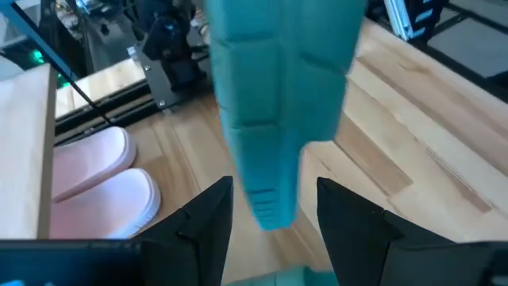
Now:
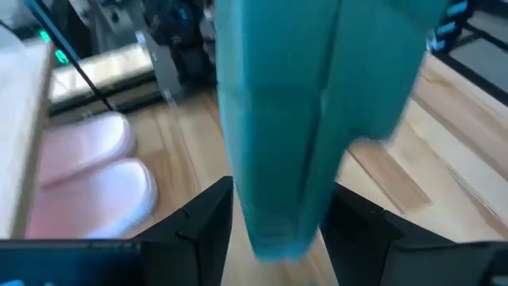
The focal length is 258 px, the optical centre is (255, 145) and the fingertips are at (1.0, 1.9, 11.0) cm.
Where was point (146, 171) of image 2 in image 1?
[148, 177]
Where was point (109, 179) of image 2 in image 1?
[115, 187]
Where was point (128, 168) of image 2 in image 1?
[132, 176]
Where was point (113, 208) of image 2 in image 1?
[121, 213]
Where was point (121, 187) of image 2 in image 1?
[128, 194]
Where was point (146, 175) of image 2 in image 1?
[149, 181]
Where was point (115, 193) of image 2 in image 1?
[122, 200]
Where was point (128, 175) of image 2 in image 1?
[133, 183]
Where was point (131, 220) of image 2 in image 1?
[138, 223]
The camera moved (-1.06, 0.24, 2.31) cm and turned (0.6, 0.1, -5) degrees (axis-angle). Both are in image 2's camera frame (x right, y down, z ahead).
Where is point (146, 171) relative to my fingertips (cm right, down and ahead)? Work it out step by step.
Same point in image 1: (148, 177)
Lens distortion: small
Corrected for the turn = (148, 177) rotated by (-0.6, -0.1, 5) degrees = (145, 170)
Parallax in x = 145 − 146 = -1 px, too small to triangulate
Depth by eye ≈ 30.5 cm
Right of the camera = (x − centre x) × depth / focal length = (146 − 255) × 30.5 / 258 = -12.9 cm
Down from the camera = (y − centre y) × depth / focal length = (171 − 145) × 30.5 / 258 = 3.1 cm
Offset = (right, down, depth) − fingertips = (-12.9, 3.1, 30.5) − (1.0, 1.9, 11.0) = (-13.9, 1.2, 19.5) cm
Would closing now pinch that exact spot? no
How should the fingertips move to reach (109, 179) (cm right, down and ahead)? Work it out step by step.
Same point in image 1: (115, 187)
Lens distortion: small
Corrected for the turn = (115, 187) rotated by (-0.6, -0.1, 5) degrees = (111, 177)
Parallax in x = 111 − 109 = 2 px, too small to triangulate
Depth by eye ≈ 30.1 cm
Right of the camera ≈ -17.3 cm
Down from the camera ≈ 4.0 cm
Offset = (right, down, depth) − fingertips = (-17.3, 4.0, 30.1) − (1.0, 1.9, 11.0) = (-18.3, 2.1, 19.1) cm
Would closing now pinch that exact spot? no
